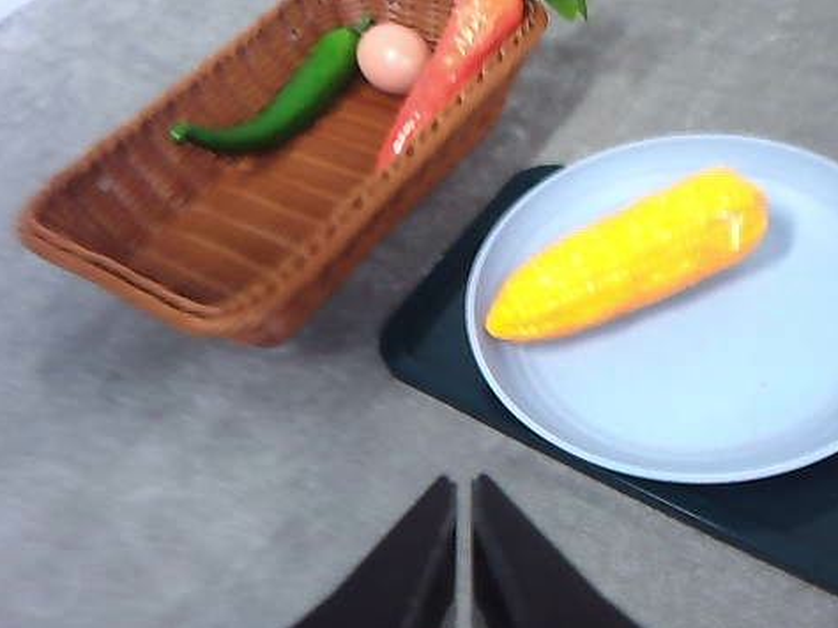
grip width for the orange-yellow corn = 4.4 centimetres
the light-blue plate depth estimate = 35.0 centimetres
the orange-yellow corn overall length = 13.6 centimetres
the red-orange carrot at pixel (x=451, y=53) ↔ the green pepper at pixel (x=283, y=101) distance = 12.5 centimetres
